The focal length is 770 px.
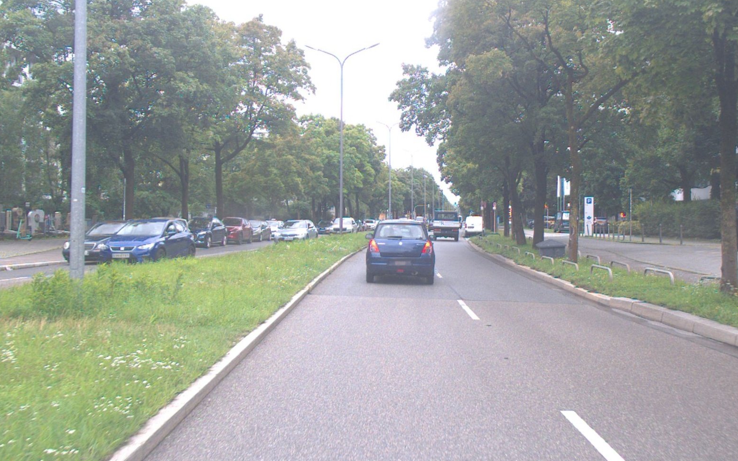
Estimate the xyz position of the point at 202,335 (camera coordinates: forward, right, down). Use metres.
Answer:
(9.02, -1.92, 1.16)

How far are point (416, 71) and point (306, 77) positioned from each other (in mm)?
18324

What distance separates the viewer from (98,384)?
579cm

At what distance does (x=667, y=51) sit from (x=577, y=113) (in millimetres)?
14666

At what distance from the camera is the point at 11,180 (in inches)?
2224

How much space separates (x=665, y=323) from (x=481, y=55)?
57.4 ft

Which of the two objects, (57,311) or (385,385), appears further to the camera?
(57,311)

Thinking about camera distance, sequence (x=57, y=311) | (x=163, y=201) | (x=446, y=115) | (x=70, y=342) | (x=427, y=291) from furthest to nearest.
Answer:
1. (x=163, y=201)
2. (x=446, y=115)
3. (x=427, y=291)
4. (x=57, y=311)
5. (x=70, y=342)

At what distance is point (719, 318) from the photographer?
429 inches

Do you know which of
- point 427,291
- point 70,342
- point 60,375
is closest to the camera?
point 60,375

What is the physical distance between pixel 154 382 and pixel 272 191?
64206 mm

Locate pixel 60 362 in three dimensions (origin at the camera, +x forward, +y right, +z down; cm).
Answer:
(684, -269, 109)

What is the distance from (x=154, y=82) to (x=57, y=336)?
34464 mm

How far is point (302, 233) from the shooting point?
43053mm

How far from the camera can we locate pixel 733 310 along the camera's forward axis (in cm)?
1136

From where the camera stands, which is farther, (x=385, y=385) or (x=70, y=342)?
(x=70, y=342)

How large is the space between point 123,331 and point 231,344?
1225 millimetres

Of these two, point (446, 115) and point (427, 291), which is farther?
point (446, 115)

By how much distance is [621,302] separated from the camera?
48.0ft

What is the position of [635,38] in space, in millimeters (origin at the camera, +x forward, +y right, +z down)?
(11534, 4088, -2815)

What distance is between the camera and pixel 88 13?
10911mm

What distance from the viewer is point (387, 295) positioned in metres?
16.3

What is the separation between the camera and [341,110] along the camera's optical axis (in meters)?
41.7
